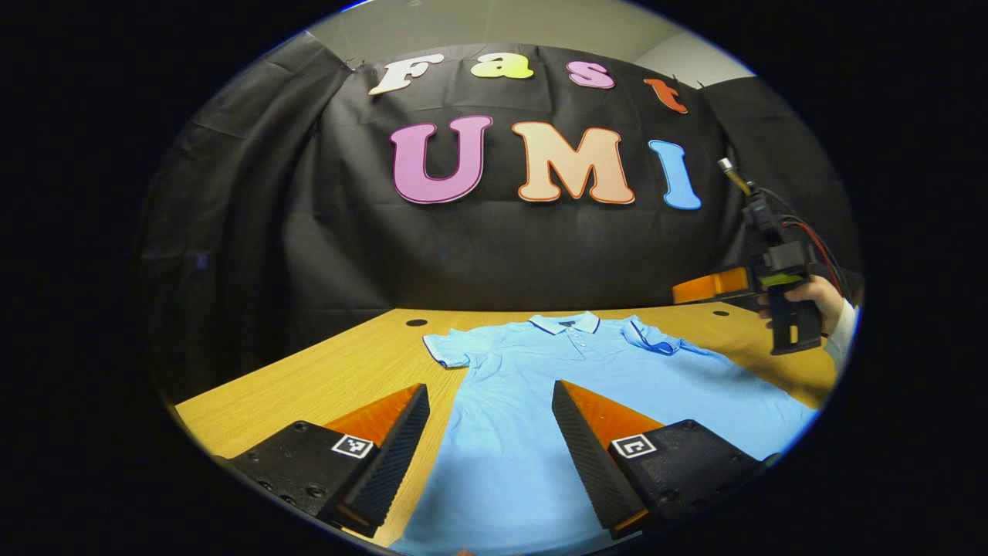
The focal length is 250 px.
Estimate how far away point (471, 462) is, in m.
0.143
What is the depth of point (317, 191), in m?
0.610
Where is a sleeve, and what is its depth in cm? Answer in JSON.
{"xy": [454, 348], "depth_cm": 39.1}
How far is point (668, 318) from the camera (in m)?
0.478
